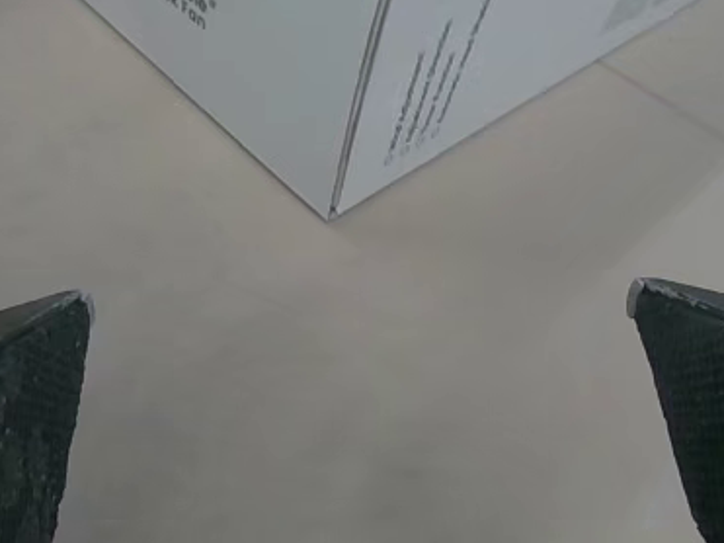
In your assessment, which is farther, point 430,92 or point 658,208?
point 658,208

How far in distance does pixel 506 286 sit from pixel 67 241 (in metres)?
0.12

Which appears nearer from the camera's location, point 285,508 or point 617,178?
point 285,508

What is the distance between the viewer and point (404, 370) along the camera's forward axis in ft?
0.62

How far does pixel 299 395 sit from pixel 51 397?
9.8cm

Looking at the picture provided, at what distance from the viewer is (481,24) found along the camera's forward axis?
0.20 m

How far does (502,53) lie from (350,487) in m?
0.13

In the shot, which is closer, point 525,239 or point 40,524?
point 40,524

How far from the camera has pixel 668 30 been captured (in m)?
0.32

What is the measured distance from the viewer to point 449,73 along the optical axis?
0.673 ft

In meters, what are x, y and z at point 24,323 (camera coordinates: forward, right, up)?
(0.078, -0.036, -0.006)

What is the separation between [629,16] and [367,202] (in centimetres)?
13.5

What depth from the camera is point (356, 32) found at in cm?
16.8

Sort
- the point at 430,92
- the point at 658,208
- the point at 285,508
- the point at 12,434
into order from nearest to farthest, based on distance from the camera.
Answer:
1. the point at 12,434
2. the point at 285,508
3. the point at 430,92
4. the point at 658,208

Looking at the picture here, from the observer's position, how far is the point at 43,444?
8.0cm

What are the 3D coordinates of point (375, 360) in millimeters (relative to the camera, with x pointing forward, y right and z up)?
(189, 3, -22)

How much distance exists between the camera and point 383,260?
0.21 metres

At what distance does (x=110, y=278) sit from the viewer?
18.6 cm

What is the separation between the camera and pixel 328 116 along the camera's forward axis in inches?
7.39

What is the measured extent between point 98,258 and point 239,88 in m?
0.06

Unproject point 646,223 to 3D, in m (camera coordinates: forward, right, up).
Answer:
(0.240, 0.087, 0.015)

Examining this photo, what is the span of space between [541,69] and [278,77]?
0.10 m

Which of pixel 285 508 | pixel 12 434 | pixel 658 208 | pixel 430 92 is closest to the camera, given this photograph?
pixel 12 434
